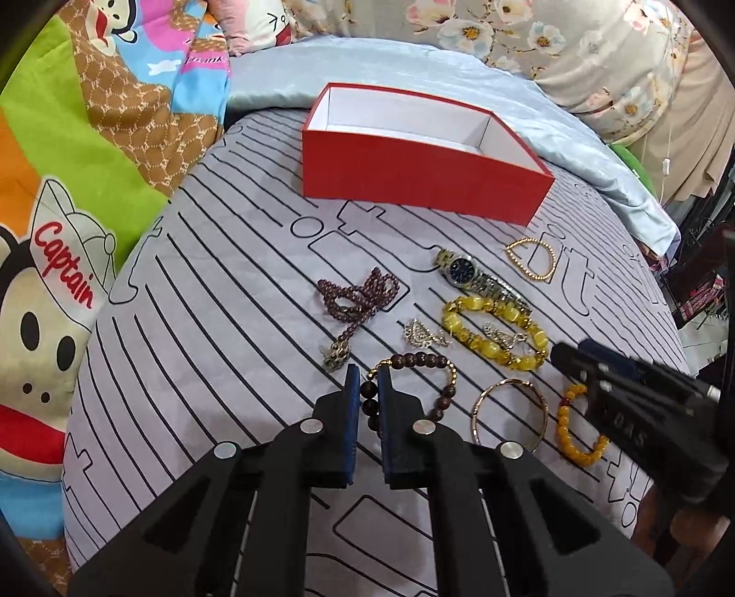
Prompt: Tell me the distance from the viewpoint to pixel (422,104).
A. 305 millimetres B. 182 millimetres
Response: A. 305 millimetres

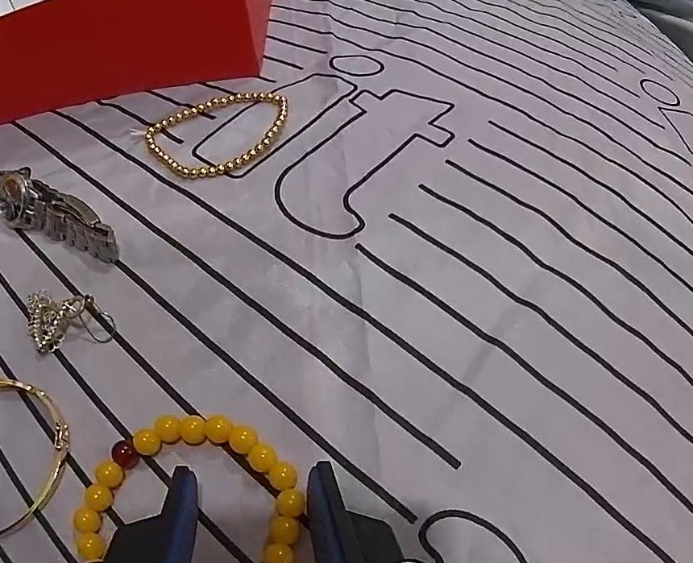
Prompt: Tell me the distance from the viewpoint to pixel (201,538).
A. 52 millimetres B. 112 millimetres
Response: B. 112 millimetres

